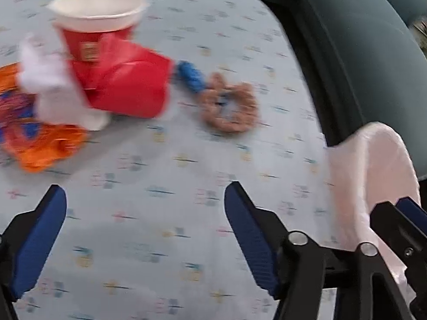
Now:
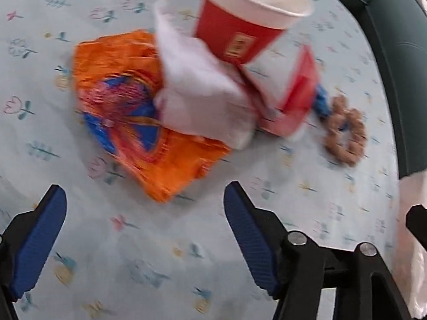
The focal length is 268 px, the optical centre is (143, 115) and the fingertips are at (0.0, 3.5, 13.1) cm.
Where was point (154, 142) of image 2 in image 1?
[35, 134]
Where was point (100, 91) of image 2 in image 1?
out of view
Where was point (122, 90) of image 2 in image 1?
[11, 100]
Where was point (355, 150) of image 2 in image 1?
[241, 120]
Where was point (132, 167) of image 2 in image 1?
[14, 150]
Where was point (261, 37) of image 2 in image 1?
[104, 41]
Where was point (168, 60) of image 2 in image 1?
[22, 74]
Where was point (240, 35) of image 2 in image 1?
[85, 44]
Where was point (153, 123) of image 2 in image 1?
[35, 121]
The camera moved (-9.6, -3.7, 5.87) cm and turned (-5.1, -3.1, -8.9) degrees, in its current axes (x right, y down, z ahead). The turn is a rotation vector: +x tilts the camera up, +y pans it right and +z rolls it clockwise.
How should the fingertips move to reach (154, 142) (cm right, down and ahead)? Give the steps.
Match in image 1: (35, 134)
Lens distortion: too large to triangulate
Estimated depth ≈ 18.3 cm
Right of the camera = (x - centre x) · depth / focal length = (154 - 143) · 18.3 / 268 = 0.8 cm
Down from the camera = (y - centre y) · depth / focal length = (142 - 115) · 18.3 / 268 = 1.8 cm
Offset = (right, down, depth) - fingertips = (0.8, 1.8, 18.3) - (0.0, 3.5, 13.1) = (0.8, -1.7, 5.2) cm
Would the fingertips close on that exact spot? no
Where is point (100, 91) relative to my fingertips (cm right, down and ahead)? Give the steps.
Match in image 1: out of view, so can't triangulate
Estimated depth ≈ 17.6 cm
Right of the camera = (x - centre x) · depth / focal length = (100 - 143) · 17.6 / 268 = -2.8 cm
Down from the camera = (y - centre y) · depth / focal length = (91 - 115) · 17.6 / 268 = -1.6 cm
Offset = (right, down, depth) - fingertips = (-2.8, -1.6, 17.6) - (0.0, 3.5, 13.1) = (-2.8, -5.1, 4.5) cm
Would the fingertips close on that exact spot? no
